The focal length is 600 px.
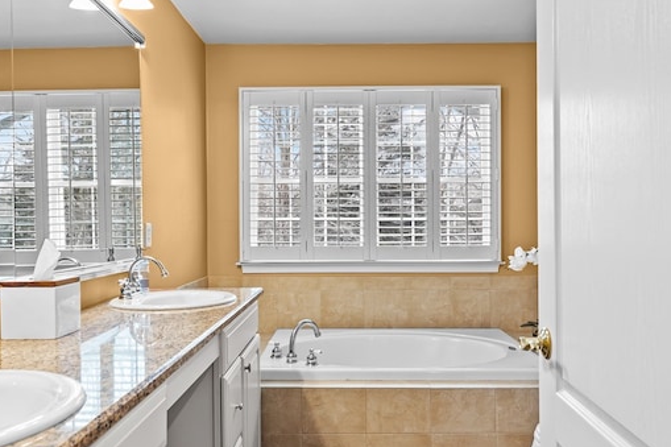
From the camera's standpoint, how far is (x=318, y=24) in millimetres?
3703

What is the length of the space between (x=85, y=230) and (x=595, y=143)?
6.25 feet

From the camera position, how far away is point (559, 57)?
1.11 meters

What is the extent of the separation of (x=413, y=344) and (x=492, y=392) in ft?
3.22

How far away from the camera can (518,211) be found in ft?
13.5

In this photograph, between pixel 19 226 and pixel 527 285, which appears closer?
pixel 19 226

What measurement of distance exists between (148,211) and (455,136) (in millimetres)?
2167

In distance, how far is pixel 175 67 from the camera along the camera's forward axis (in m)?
3.39

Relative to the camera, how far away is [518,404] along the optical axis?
9.69 feet

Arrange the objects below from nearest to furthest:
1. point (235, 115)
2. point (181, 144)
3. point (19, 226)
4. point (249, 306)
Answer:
point (19, 226)
point (249, 306)
point (181, 144)
point (235, 115)

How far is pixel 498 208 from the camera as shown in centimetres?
410

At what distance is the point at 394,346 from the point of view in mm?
3917

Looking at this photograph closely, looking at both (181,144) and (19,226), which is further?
(181,144)

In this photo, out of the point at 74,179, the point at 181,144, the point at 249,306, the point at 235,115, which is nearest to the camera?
the point at 74,179

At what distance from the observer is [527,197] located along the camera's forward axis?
4129mm

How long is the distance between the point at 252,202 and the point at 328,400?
1641mm

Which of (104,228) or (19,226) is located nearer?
(19,226)

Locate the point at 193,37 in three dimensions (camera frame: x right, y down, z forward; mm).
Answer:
(-904, -1180, 3793)

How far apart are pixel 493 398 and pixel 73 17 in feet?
8.18

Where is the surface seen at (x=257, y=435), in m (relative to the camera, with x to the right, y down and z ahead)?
(-0.37, 1.01, 2.85)

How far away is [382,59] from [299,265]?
152 centimetres

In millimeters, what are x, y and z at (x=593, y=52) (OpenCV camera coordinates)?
(407, -270, 948)

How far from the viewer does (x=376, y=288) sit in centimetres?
409
